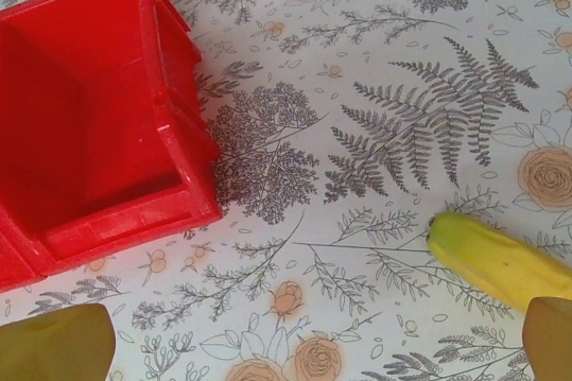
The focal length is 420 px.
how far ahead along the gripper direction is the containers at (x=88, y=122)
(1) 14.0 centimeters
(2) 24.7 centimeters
2
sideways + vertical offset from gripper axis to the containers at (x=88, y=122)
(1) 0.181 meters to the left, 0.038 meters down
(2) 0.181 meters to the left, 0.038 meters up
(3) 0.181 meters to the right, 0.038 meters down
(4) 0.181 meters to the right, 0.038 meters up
1
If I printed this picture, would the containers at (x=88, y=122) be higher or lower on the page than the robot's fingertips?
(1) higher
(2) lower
1
